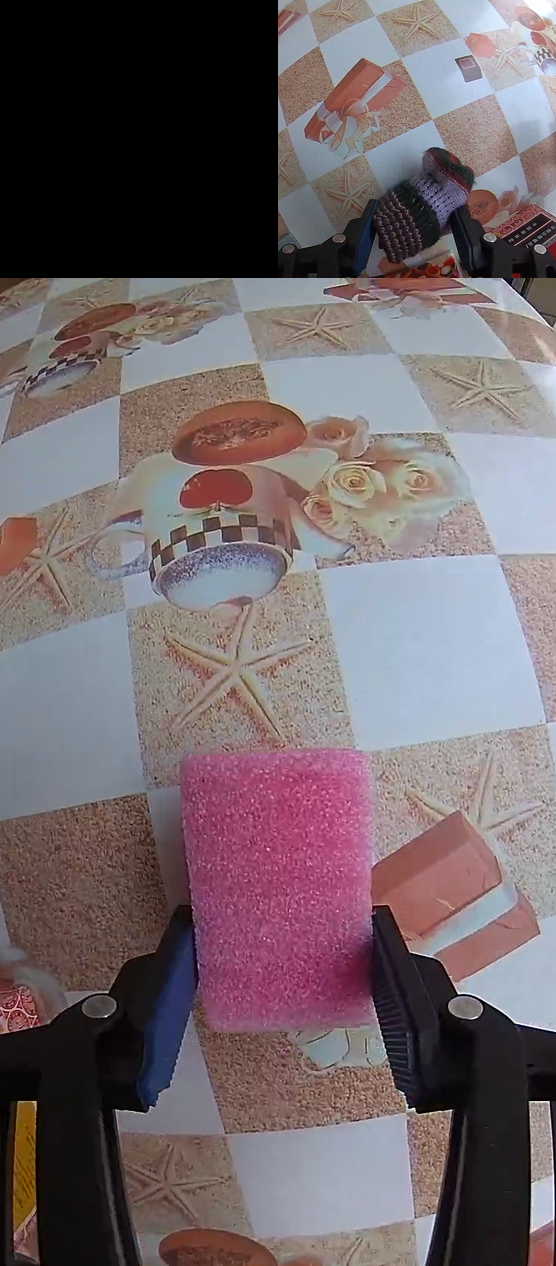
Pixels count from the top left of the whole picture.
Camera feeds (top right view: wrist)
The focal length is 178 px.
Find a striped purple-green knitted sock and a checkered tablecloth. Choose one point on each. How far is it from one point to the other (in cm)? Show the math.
Striped purple-green knitted sock: pixel (418, 208), depth ≈ 9.5 cm
Checkered tablecloth: pixel (360, 57), depth ≈ 14.0 cm
Difference across the image ≈ 13.1 cm
Depth difference = 14.0 - 9.5 = 4.5 cm
Straight-line distance = √(difference across the image² + depth difference²) = √(13.1² + 4.5²) = 13.9 cm
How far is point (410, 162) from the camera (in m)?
0.152
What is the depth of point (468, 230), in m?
0.083
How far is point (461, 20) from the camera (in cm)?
13.6
